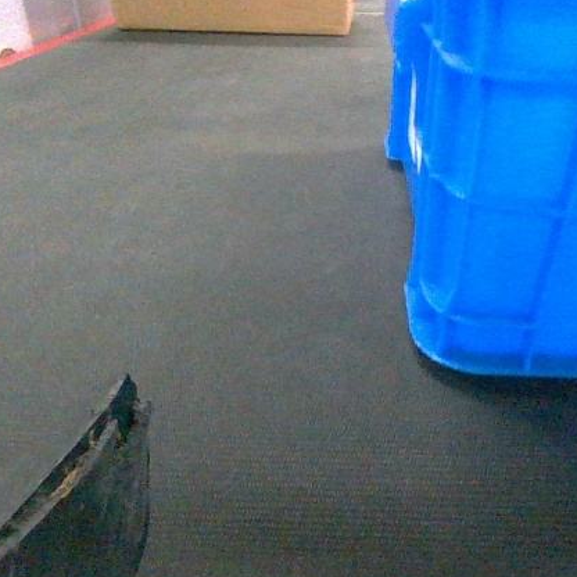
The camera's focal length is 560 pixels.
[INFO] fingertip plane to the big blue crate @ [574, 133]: 123 millimeters
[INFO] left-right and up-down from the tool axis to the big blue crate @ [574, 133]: right 80 millimeters / up 10 millimeters
